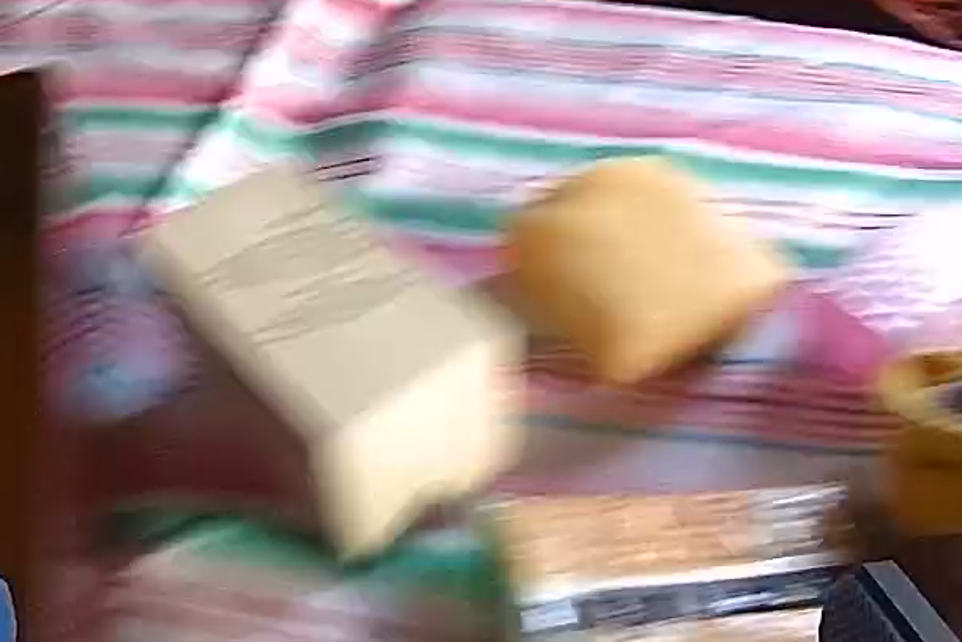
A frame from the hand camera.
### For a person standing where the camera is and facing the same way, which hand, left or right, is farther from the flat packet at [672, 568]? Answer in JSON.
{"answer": "left"}

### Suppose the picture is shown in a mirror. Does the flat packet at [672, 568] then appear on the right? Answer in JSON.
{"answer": "no"}

